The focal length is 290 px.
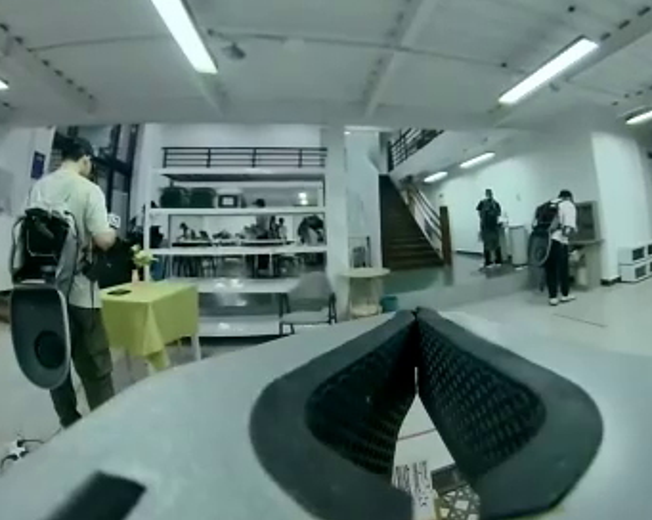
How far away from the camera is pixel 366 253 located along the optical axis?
17.560ft

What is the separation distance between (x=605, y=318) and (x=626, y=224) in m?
2.083

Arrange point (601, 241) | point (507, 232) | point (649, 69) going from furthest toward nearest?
point (507, 232) → point (601, 241) → point (649, 69)

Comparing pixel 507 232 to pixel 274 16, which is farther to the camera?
pixel 507 232

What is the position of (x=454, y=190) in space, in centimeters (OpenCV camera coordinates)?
(278.6, -145.2, 578.9)

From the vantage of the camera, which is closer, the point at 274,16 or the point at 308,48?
the point at 274,16

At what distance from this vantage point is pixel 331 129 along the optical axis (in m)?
3.464

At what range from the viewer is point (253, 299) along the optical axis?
3612 mm

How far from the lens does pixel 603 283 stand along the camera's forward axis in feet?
10.065

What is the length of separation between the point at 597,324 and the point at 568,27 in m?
2.919

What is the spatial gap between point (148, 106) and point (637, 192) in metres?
7.357

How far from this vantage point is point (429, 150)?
4.480 m

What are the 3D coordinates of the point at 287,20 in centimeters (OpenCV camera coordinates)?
(-42.4, -184.0, 182.2)

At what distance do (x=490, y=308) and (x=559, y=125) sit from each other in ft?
10.158

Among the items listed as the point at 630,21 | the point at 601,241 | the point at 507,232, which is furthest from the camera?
the point at 507,232

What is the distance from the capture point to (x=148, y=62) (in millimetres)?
2377

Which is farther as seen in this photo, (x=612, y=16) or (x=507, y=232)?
(x=507, y=232)

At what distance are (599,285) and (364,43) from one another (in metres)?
4.456

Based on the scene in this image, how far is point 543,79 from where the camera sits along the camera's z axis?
169.3 centimetres

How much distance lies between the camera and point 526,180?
4096 millimetres

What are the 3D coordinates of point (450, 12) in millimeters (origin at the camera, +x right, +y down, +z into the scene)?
(876, -1879, 1523)

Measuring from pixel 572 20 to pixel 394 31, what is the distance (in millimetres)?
1630

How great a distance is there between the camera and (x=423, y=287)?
3.905 metres
